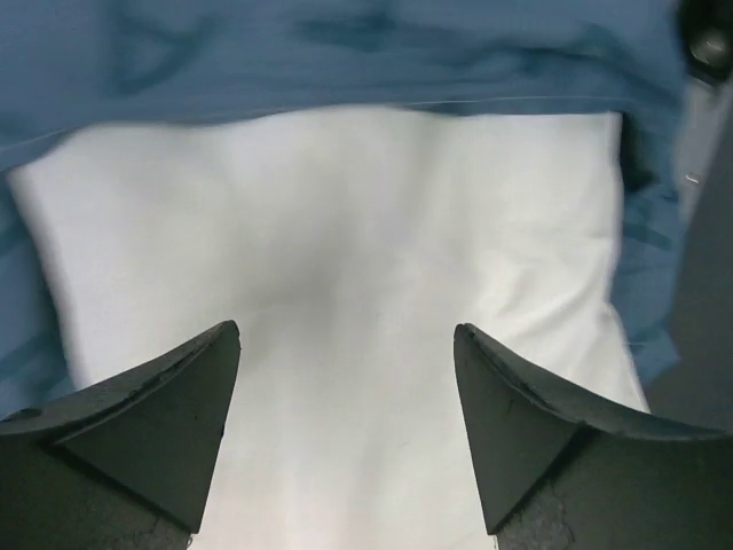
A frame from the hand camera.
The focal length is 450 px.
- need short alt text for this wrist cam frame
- White cloth on blue patterned fabric, between gripper fingers
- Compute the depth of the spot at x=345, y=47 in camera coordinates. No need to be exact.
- I'd estimate 0.22 m.
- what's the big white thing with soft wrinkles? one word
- Cloth
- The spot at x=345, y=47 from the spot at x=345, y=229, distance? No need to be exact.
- Around 0.09 m, point to point.
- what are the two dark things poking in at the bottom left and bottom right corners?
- They're the gripper's fingers.
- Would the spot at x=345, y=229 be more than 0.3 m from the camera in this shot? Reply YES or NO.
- NO
